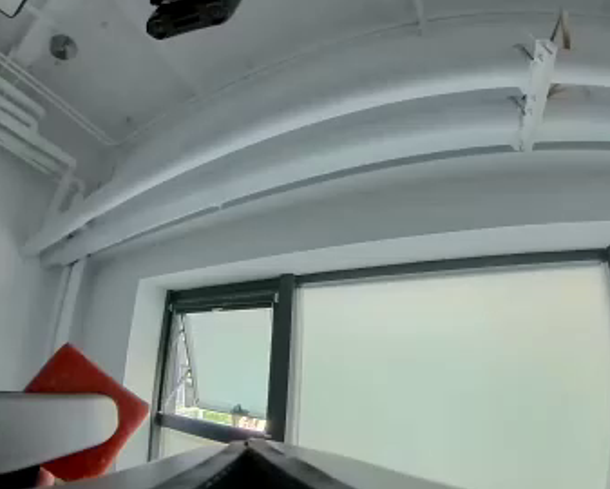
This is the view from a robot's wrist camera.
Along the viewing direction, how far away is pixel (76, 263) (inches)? 62.6 in.
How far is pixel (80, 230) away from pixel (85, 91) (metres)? 1.215 m.
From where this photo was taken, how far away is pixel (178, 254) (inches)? 57.3 in.
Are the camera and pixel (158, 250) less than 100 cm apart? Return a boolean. False
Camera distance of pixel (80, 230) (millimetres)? 1480 mm.
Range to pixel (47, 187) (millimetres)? 1761 mm.
